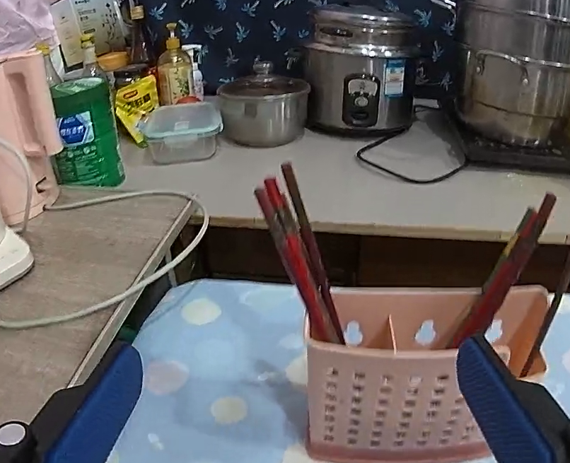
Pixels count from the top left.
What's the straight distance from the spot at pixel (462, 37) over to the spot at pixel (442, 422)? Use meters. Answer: 0.706 meters
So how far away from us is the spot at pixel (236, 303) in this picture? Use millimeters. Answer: 522 millimeters
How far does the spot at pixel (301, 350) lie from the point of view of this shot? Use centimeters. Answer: 45.2 centimeters
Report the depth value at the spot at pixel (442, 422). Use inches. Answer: 11.5 inches
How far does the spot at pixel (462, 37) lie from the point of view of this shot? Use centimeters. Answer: 72.2 centimeters
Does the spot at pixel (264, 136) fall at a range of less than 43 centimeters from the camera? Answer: No
